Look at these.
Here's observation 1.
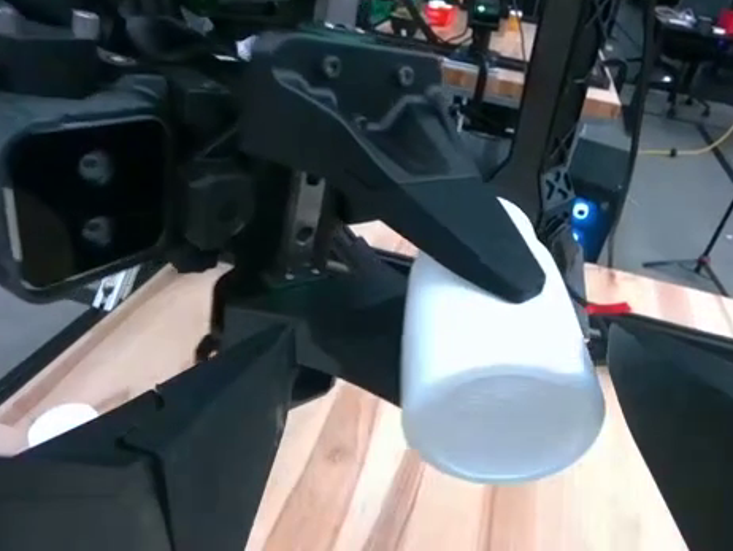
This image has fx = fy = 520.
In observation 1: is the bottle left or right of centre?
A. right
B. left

A. right

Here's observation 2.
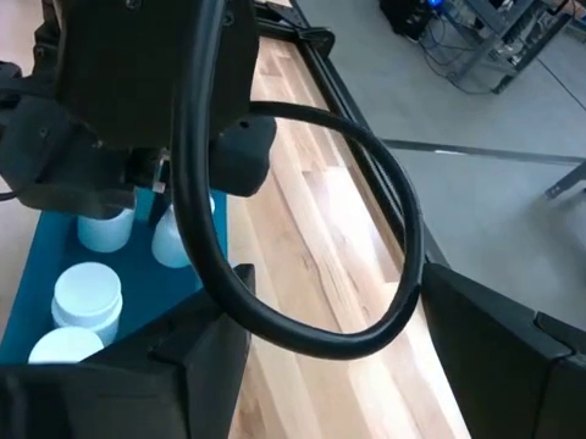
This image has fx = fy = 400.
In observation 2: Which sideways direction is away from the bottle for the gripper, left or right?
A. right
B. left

A. right

